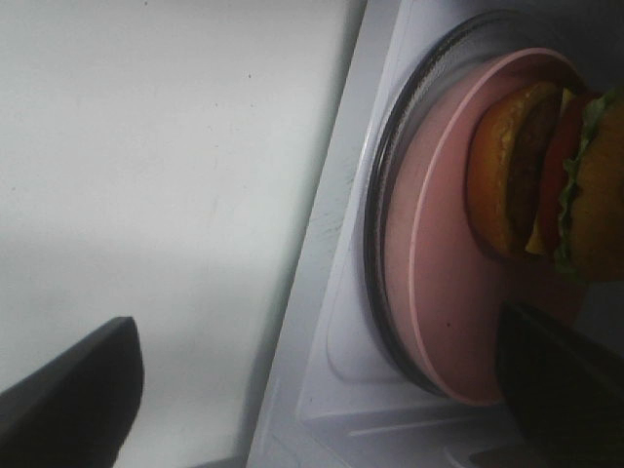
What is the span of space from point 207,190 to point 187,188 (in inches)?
0.40

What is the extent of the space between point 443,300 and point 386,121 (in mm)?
120

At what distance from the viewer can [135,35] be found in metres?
0.21

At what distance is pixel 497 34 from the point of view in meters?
0.29

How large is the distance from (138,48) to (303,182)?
11.0cm

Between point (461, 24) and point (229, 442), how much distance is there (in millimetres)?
268

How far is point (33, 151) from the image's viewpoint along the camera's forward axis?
7.78 inches

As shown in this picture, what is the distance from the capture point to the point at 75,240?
0.21 meters

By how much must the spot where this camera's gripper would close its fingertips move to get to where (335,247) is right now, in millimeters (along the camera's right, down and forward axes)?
(12, -16, 126)

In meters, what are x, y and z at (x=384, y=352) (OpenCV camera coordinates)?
(0.042, 0.079, 0.283)

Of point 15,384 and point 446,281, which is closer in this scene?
point 15,384

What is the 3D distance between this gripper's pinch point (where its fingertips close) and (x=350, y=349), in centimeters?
15.2

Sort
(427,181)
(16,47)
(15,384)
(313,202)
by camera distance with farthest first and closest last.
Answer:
(313,202) → (427,181) → (16,47) → (15,384)

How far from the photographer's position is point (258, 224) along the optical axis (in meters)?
0.27

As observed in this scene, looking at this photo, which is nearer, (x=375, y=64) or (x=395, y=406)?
(x=375, y=64)

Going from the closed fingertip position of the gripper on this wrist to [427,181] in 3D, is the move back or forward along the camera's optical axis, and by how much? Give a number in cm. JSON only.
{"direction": "forward", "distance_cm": 10.7}

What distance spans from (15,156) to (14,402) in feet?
0.49

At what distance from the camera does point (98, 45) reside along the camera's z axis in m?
0.21

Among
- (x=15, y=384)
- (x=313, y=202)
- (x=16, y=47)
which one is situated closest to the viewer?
(x=15, y=384)

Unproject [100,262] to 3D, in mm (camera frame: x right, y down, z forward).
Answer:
(-95, 21, 220)

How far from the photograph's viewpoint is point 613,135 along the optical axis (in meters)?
0.23

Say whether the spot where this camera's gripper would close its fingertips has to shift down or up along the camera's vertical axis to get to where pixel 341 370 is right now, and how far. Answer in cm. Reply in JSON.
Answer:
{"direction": "down", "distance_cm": 5.2}

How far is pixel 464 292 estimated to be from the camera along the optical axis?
0.31m

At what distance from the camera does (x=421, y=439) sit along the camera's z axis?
0.27 m

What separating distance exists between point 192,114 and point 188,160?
0.02 metres

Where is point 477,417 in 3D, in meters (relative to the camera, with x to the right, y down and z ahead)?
(0.108, 0.132, 0.323)
